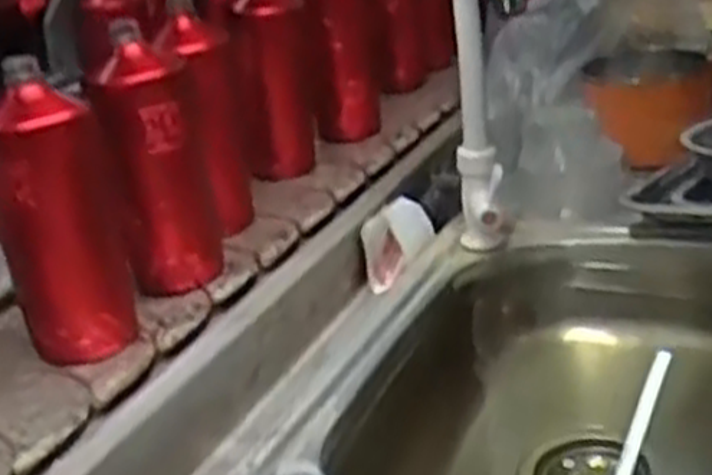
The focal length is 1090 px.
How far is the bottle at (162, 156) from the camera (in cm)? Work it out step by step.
Edge pixels: (118, 19), (190, 291)
Real size ≈ 22.0 cm
Apparent size = sqrt((190 - 118)^2 + (291 - 19)^2) = 281 px
Depth = focal length * real size / apparent size = 1090 * 22.0 / 281 = 85.3 cm
